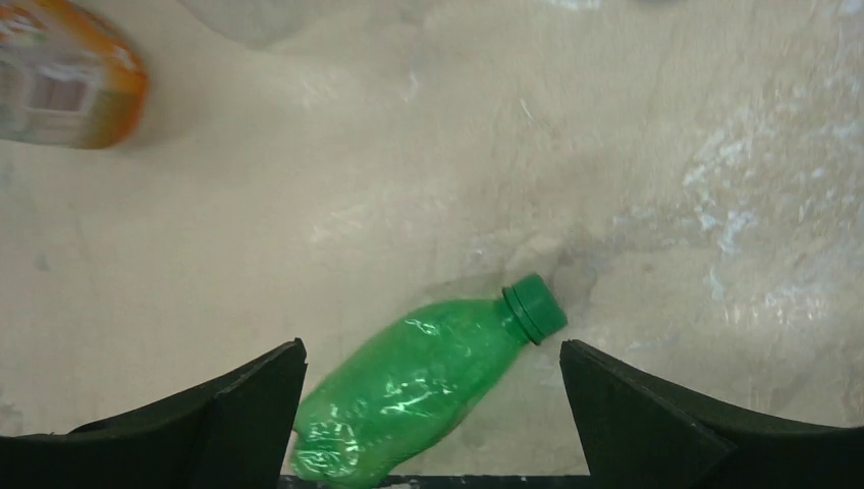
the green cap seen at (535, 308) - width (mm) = 19
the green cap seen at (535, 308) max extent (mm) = 28
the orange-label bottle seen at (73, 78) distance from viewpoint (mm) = 227
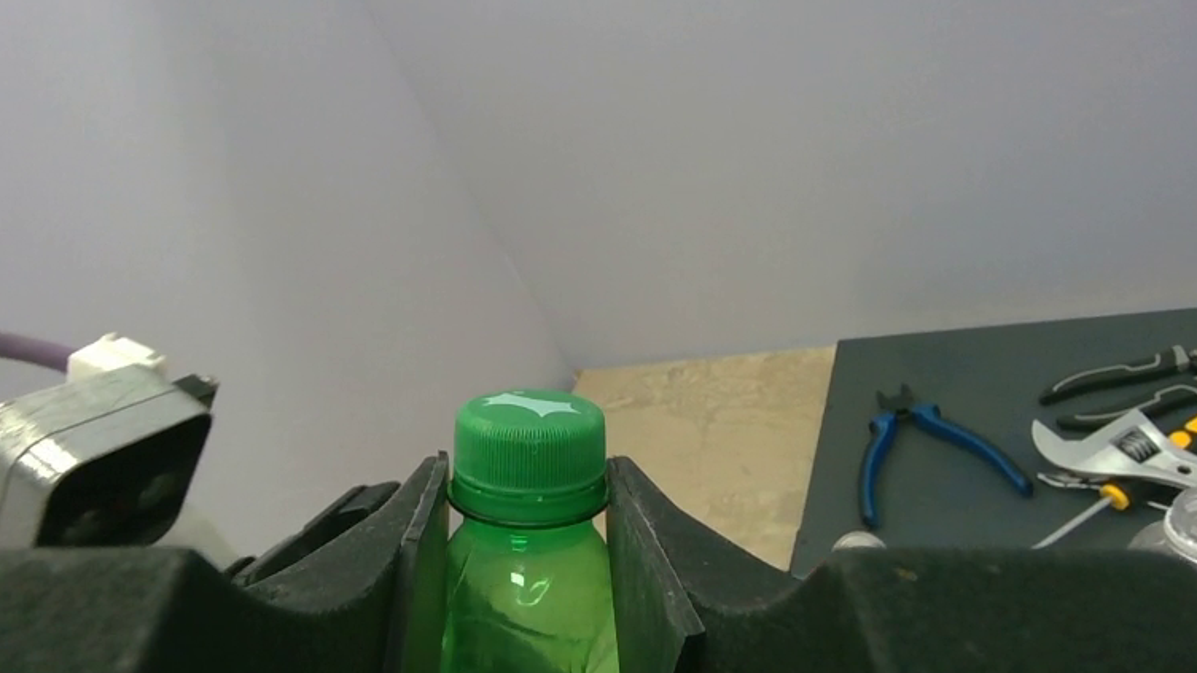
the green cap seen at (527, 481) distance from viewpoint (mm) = 122
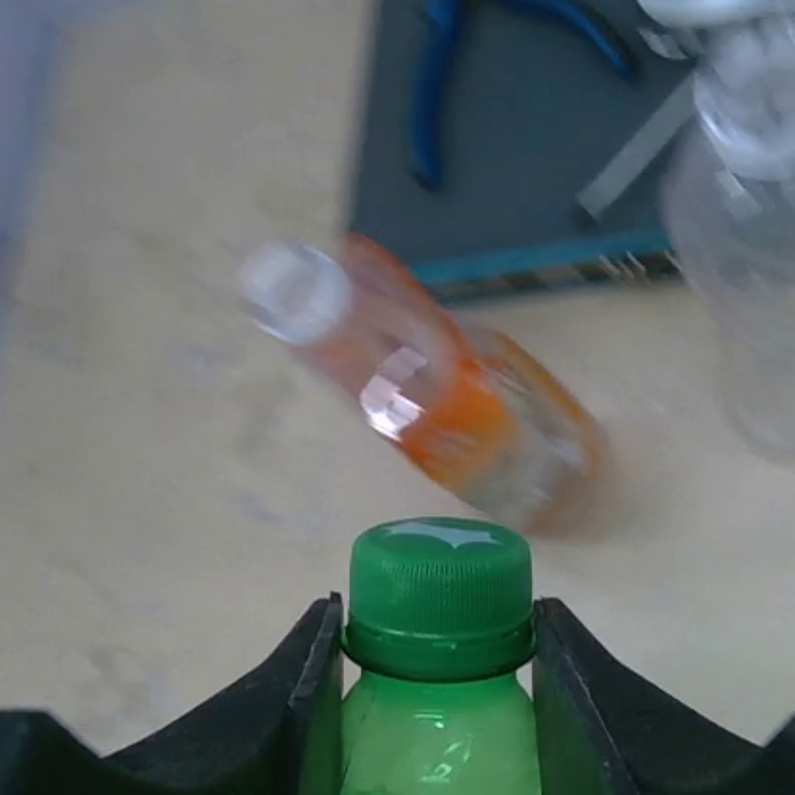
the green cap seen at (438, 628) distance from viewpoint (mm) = 125
